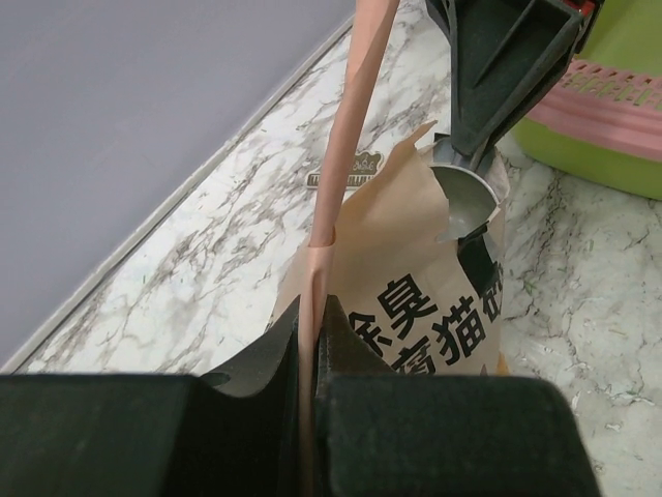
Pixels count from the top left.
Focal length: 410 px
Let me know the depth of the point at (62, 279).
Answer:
55.6 centimeters
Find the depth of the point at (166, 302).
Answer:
49.0 centimeters
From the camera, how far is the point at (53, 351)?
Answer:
51.7 centimeters
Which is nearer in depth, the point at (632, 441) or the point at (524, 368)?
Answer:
the point at (632, 441)
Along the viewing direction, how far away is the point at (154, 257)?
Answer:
54.5 centimeters
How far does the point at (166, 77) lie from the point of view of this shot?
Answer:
54.7 centimeters
